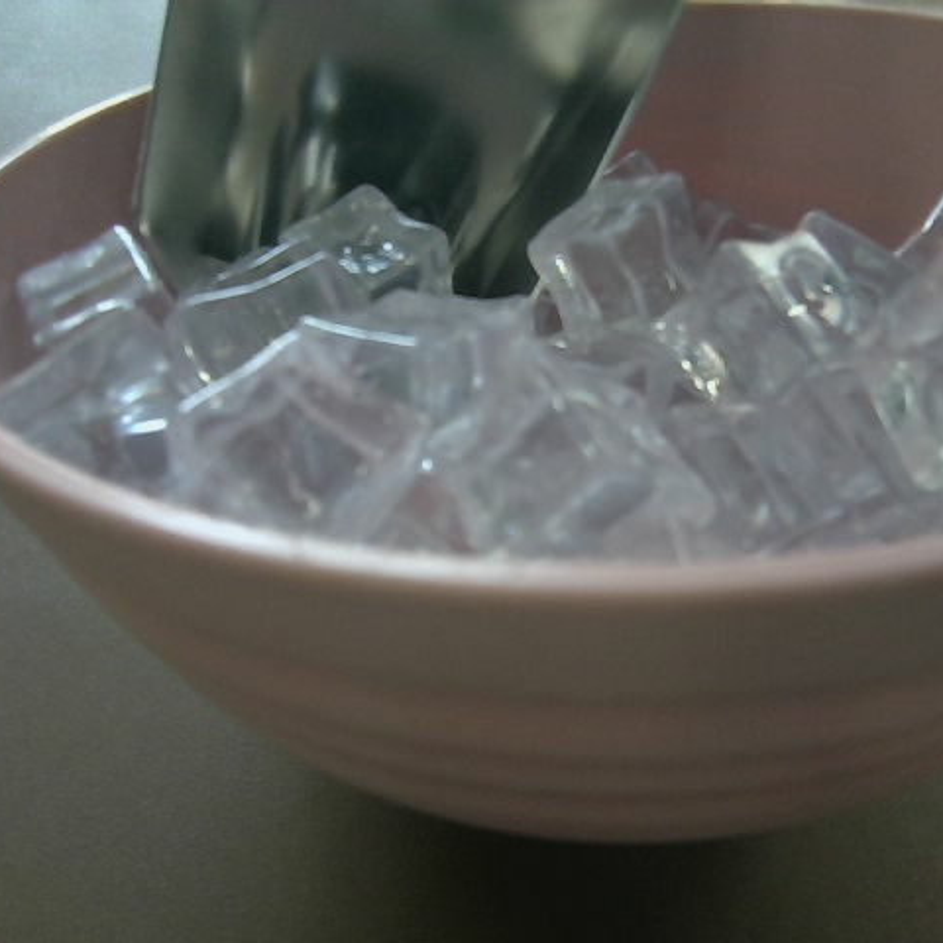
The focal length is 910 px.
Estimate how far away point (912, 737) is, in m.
0.099
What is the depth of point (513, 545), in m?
0.137
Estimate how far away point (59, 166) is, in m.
0.151
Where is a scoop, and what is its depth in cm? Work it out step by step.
Location: (482, 109)
Opposite edges: (144, 148), (611, 148)
Size in pixels = 611 − 144 = 467 px
Real size ≈ 8.5 cm
Depth = focal length × real size ÷ size in pixels = 910 × 8.5 ÷ 467 = 16.6 cm
